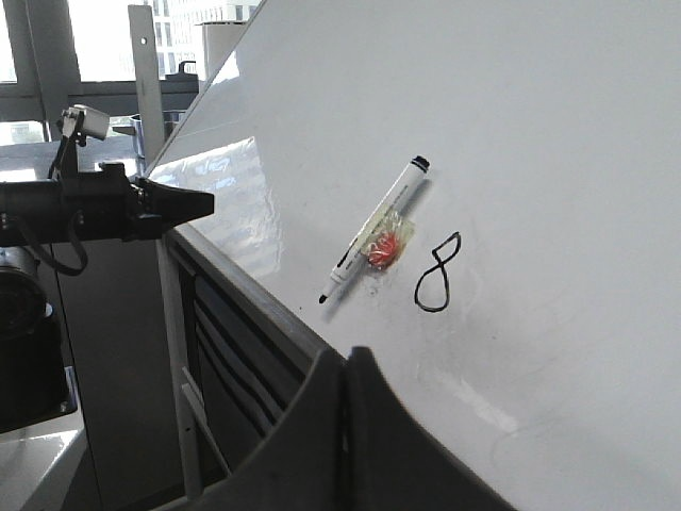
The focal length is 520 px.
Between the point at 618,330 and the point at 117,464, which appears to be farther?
the point at 117,464

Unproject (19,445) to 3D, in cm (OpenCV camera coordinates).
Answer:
(-28.9, 17.8, 46.6)

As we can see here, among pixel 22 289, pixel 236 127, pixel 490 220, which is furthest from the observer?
pixel 236 127

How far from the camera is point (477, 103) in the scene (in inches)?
16.40

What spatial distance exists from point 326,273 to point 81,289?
30.06 inches

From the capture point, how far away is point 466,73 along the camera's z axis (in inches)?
17.36

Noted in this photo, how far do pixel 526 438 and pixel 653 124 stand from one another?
0.194 m

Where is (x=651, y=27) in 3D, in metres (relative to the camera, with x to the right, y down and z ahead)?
(0.195, -0.138, 0.334)

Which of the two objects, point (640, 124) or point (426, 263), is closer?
point (640, 124)

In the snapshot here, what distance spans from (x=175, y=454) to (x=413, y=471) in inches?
52.92

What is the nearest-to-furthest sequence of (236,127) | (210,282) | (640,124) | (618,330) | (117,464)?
(618,330)
(640,124)
(210,282)
(236,127)
(117,464)

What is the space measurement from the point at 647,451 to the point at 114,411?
1152mm

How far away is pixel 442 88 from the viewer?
45.6 cm

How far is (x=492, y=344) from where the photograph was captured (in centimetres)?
31.3

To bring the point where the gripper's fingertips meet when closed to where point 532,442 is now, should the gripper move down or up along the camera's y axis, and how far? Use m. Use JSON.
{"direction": "down", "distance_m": 0.070}

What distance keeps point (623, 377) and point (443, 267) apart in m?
0.138

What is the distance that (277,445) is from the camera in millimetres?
75

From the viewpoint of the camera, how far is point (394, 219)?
42.0 cm

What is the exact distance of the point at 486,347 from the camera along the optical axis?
0.314m

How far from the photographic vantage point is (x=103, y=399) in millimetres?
1132

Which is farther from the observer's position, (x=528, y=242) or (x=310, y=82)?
(x=310, y=82)

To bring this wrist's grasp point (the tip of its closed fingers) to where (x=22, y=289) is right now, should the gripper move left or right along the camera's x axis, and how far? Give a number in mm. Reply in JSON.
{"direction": "left", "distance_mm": 267}

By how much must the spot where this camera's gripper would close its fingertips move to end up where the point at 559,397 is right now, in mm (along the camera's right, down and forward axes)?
(110, 47, 155)

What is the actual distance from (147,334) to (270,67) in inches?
25.90

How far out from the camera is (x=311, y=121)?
0.598 meters

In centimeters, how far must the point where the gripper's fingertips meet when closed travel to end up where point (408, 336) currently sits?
24.8

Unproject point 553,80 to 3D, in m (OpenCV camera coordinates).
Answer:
(0.148, -0.116, 0.372)
